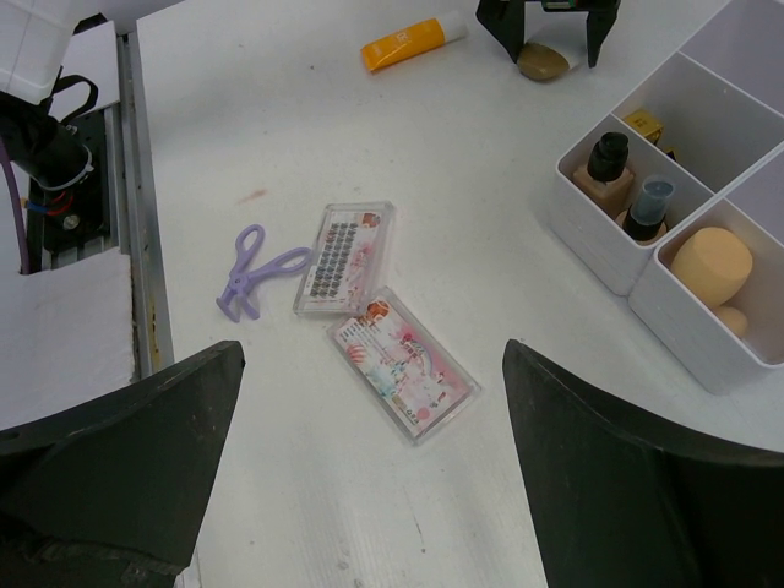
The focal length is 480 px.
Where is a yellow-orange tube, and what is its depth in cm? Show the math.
Pixel: (425, 36)
Endpoints: (364, 59), (463, 21)
Size in pixels = sqrt((463 - 364)**2 + (59 - 21)**2) = 106 px
Physical size ~ 11.6 cm
Distance = focal length * physical size / size in pixels = 480 * 11.6 / 106 = 52.5 cm
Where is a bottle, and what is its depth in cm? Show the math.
Pixel: (605, 178)
Endpoints: (592, 199), (628, 151)
Size in pixels = sqrt((628 - 592)**2 + (199 - 151)**2) = 60 px
Physical size ~ 3.8 cm
Distance = focal length * physical size / size in pixels = 480 * 3.8 / 60 = 30.4 cm
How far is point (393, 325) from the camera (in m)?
0.376
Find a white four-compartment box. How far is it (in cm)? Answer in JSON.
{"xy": [714, 94], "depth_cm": 30.8}
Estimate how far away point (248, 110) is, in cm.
54.5
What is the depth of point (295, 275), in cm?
43.1
